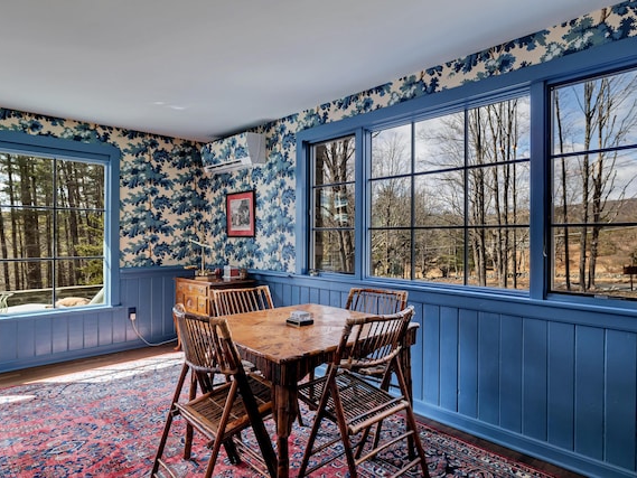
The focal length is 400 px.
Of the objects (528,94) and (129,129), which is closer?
(528,94)

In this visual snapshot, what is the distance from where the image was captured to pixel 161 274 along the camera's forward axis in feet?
15.8

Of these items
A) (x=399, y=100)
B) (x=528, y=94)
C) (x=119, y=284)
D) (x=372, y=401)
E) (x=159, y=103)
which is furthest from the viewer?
(x=119, y=284)

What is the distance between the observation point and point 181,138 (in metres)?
4.95

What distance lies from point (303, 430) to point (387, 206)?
178 cm

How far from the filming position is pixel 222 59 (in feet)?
8.91

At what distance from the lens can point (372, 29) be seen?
2.29 m

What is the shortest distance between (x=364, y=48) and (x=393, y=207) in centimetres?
121

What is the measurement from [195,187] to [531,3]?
4168 millimetres

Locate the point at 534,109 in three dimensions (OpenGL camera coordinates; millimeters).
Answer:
(1289, 774, -2314)

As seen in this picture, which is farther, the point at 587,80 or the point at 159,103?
the point at 159,103

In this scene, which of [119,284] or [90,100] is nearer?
[90,100]

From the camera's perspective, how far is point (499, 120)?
2.58m

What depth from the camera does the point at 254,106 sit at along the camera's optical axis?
373 cm

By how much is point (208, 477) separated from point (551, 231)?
221 cm

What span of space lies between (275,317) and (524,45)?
2.25 m

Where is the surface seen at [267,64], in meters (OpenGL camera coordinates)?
(-0.36, 1.22, -2.78)

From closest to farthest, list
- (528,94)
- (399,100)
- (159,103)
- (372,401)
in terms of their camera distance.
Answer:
(372,401)
(528,94)
(399,100)
(159,103)

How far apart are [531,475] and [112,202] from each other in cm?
446

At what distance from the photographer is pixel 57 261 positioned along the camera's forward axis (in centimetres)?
435

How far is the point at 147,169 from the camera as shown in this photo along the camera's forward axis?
470cm

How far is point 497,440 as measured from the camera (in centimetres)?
240

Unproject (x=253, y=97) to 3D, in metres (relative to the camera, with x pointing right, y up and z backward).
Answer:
(-0.56, 1.23, -3.47)
